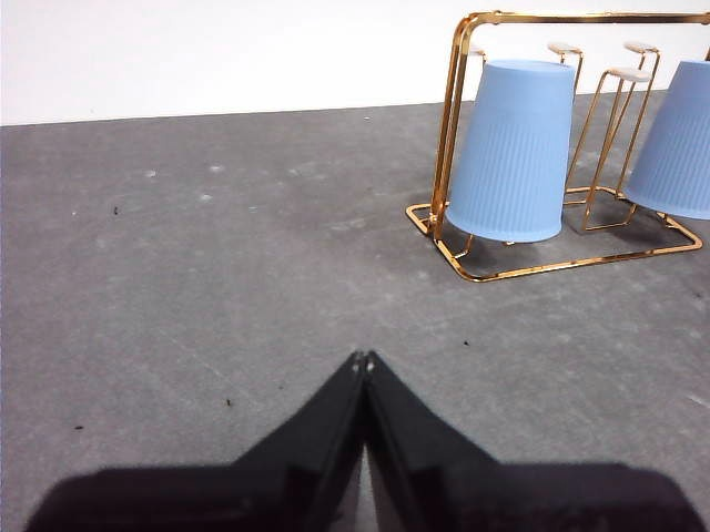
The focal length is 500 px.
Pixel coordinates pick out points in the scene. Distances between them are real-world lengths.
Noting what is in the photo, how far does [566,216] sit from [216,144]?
1.279ft

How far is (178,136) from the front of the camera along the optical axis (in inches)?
23.78

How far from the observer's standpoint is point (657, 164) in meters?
0.392

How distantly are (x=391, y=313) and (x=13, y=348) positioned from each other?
22.5cm

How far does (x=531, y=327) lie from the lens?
33.0cm

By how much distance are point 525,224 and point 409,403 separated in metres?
0.261

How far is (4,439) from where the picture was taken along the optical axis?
241 mm

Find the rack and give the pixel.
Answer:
[457, 110]

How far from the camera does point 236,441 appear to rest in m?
0.246

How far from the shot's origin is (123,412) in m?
0.258

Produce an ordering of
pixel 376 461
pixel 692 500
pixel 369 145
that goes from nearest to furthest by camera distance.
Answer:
pixel 376 461 → pixel 692 500 → pixel 369 145

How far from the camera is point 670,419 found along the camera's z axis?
27.0 centimetres

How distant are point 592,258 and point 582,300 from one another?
0.065m

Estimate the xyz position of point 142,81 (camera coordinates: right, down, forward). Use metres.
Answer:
(-0.280, -0.236, 0.643)

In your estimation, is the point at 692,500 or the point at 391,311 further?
the point at 391,311

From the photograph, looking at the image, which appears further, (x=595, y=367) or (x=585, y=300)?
(x=585, y=300)

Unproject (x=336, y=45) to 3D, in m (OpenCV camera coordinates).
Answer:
(-0.037, -0.307, 0.702)

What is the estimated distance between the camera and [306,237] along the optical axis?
0.415 m
